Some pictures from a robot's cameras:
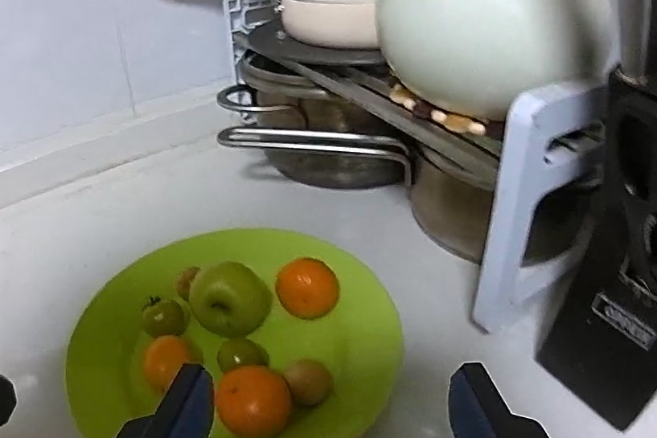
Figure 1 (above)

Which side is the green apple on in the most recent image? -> Left.
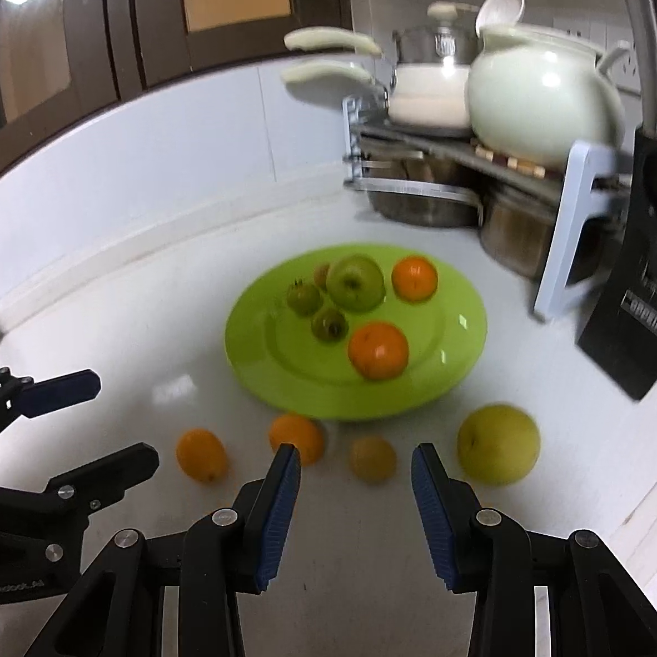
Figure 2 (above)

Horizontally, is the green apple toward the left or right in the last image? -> Right.
